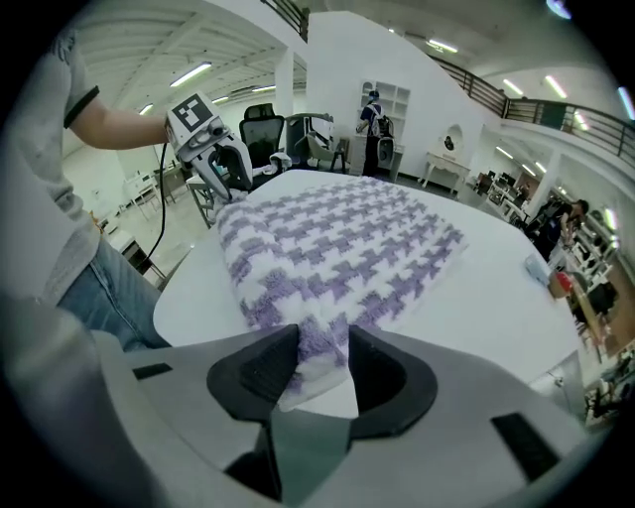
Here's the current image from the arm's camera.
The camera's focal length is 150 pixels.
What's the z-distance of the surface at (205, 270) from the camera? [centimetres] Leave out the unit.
20.3
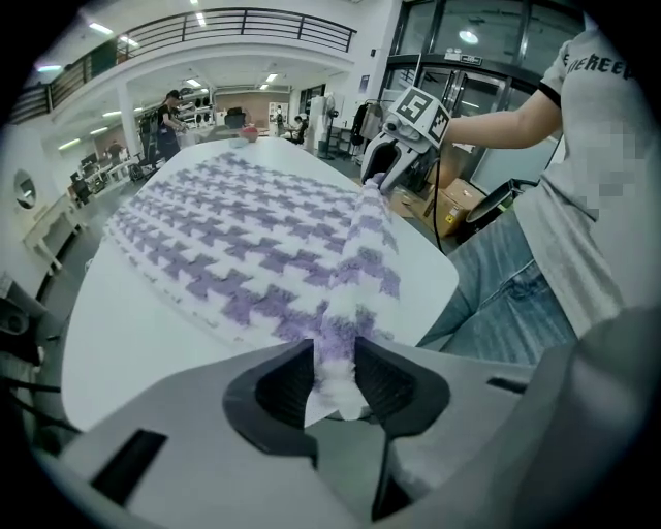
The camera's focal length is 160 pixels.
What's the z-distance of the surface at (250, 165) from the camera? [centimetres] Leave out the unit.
34.5
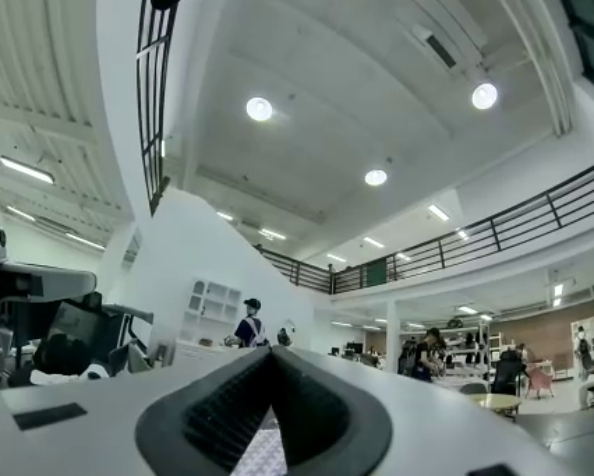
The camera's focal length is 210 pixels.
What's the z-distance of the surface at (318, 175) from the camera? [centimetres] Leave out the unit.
579.2
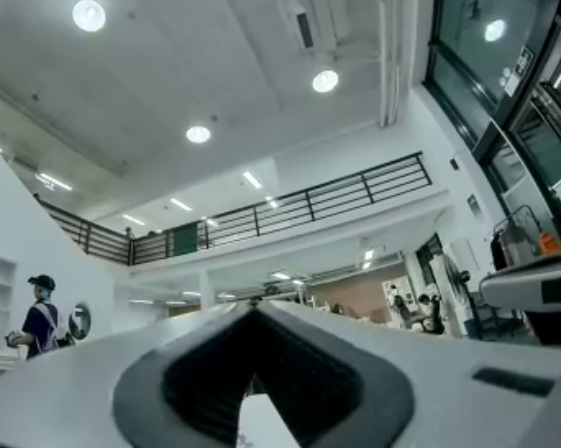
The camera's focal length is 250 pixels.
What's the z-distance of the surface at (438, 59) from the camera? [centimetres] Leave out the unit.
378.7
